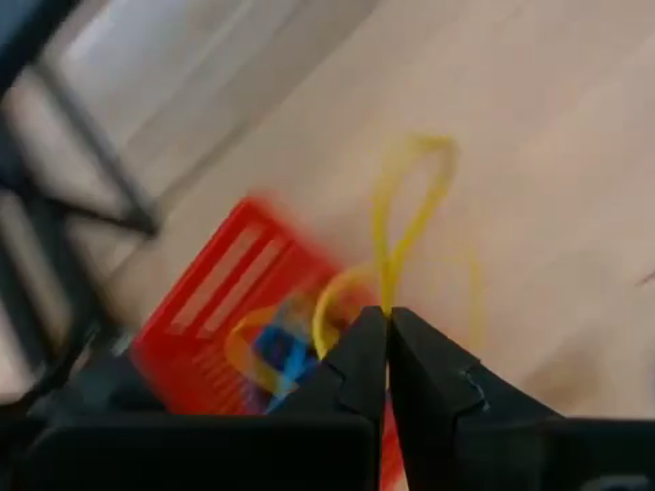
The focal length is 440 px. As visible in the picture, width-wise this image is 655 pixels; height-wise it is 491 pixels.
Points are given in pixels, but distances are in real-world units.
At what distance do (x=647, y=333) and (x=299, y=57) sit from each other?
0.275 metres

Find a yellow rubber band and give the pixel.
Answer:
(410,205)

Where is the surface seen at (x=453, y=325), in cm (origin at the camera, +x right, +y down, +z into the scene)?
(7.2, 4.5, 24.9)

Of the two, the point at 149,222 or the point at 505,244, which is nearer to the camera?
the point at 505,244

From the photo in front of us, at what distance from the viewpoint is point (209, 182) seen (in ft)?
1.067

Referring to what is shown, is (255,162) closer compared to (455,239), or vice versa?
(455,239)

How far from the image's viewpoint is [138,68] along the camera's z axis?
0.372 m

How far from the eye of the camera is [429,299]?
0.256 metres

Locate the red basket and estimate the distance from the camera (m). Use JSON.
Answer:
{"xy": [223, 307], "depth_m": 0.281}

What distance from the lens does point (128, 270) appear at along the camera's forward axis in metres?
0.337

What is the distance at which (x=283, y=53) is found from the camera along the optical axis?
32.4cm

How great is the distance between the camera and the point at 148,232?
33.3cm

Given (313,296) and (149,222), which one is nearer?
(313,296)

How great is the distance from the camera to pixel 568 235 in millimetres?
236

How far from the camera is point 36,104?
40.7 centimetres

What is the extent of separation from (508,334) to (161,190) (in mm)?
263

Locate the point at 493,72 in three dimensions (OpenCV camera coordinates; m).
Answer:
(0.102, -0.106, 0.267)

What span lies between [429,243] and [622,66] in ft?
0.482

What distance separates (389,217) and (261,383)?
4.90 inches
